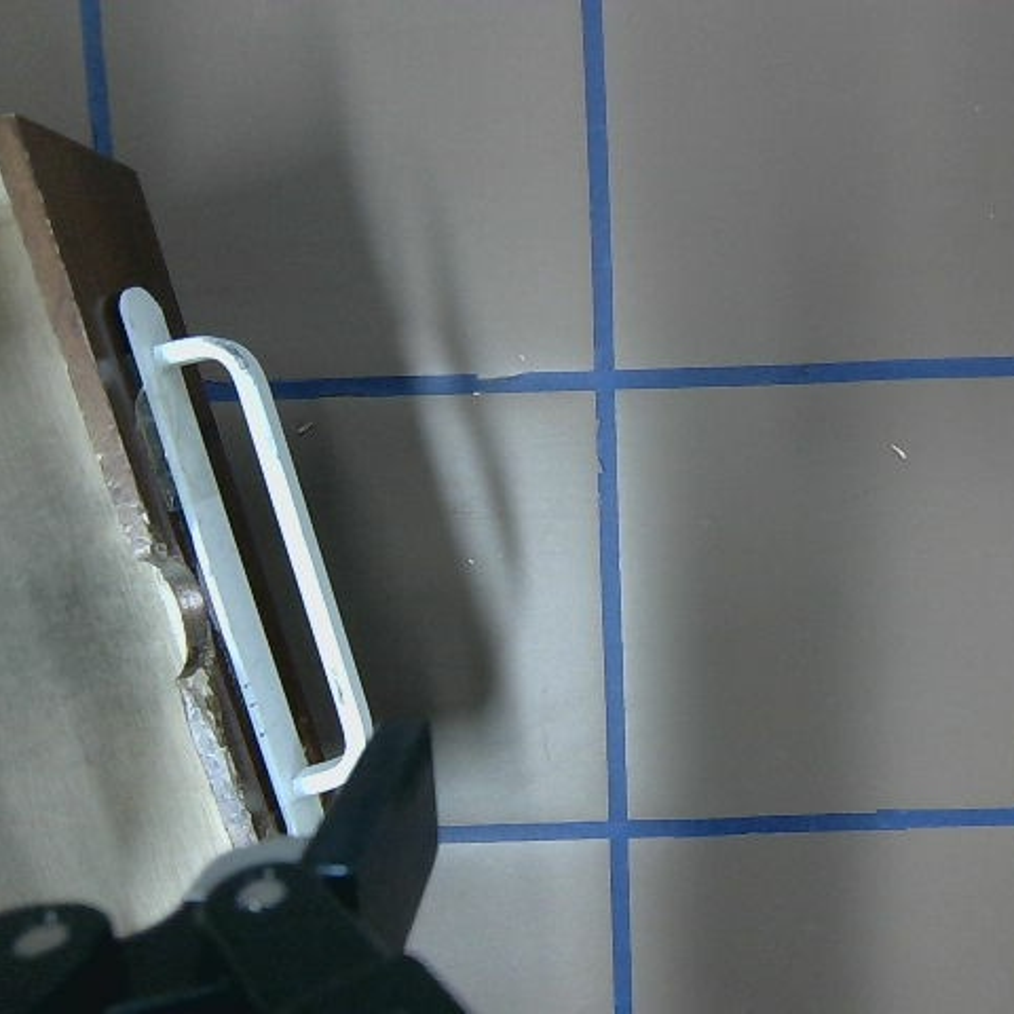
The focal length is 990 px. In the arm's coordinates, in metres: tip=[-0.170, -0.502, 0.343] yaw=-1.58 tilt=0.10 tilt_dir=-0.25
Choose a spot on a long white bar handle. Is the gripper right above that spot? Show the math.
Long white bar handle: at (159, 353)
Spot straight below the gripper: (680, 506)
Error right in the image ≈ -0.181 m
Error up in the image ≈ 0.073 m
Image right, in the arm's axes = (cos(yaw), sin(yaw)) = (cos(-1.58), sin(-1.58)) = (-0.009, -1.000)
Image up, in the arm's axes = (-sin(yaw), cos(yaw)) = (1.000, -0.009)
Move = error right × image right + error up × image up = -0.181 × (-0.009, -1.000) + 0.073 × (1.000, -0.009) = (0.075, 0.180) m
Goal = tip + move = (-0.170, -0.502) + (0.075, 0.180) = (-0.095, -0.322) m
Length of the move = √(0.075² + 0.180²) = 0.195 m
Lined up (within 0.02 m)? 0.195 ≥ 0.02, so no
